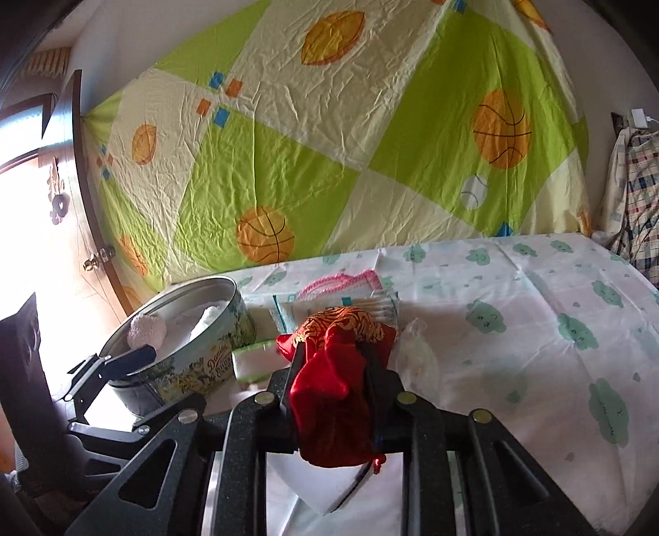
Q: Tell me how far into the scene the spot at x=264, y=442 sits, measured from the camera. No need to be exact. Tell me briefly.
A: Maybe 67mm.
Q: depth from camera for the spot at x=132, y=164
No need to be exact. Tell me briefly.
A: Its depth is about 512mm.
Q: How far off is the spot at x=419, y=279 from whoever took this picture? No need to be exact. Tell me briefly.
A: Looks like 362mm.
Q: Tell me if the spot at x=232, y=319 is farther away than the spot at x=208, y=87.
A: No.
